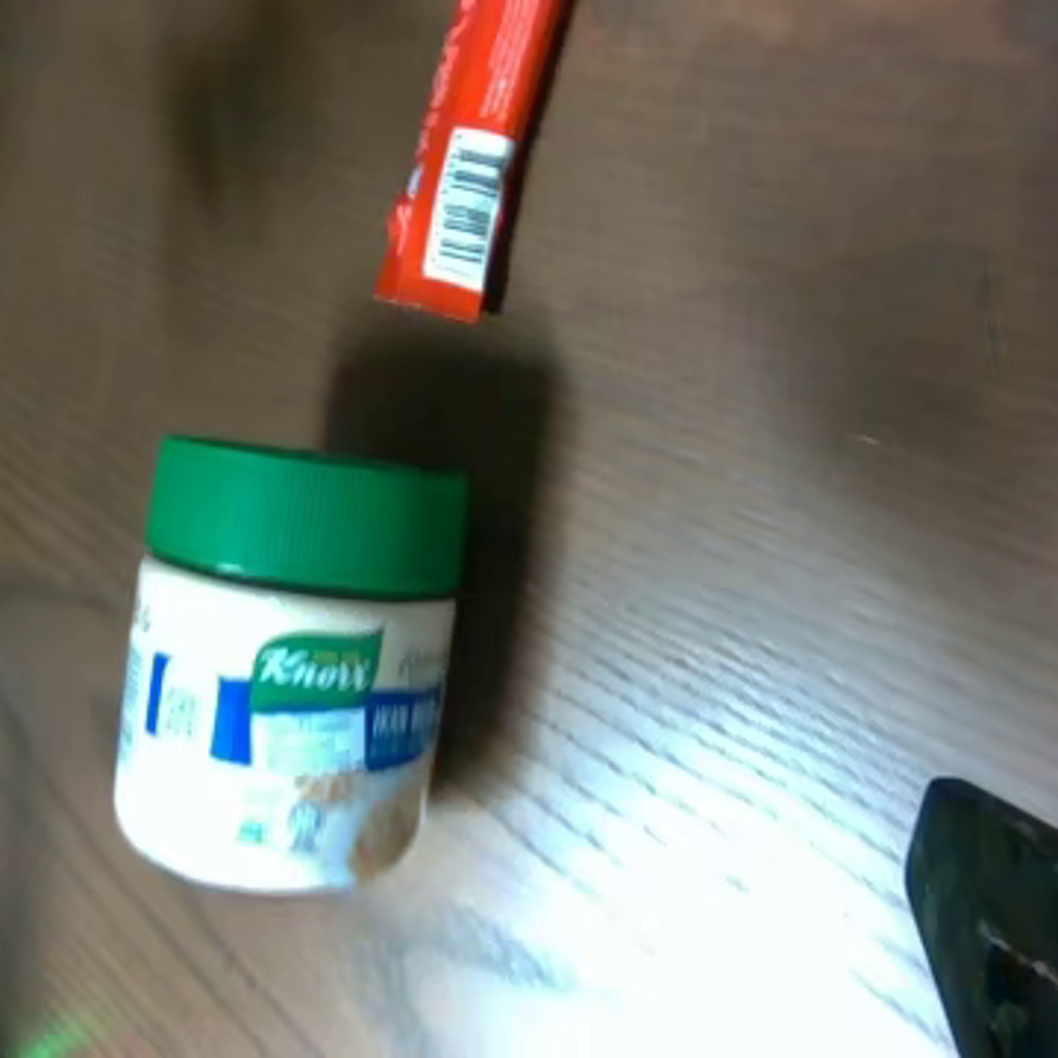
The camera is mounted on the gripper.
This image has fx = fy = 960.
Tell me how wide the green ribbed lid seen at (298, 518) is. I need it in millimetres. 24 millimetres.
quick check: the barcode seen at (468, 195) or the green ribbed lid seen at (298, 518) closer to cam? The green ribbed lid.
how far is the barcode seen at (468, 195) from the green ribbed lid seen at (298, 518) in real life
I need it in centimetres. 8.7 centimetres.
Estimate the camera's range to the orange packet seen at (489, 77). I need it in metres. 0.206 metres.
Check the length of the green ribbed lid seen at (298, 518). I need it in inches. 2.4 inches.
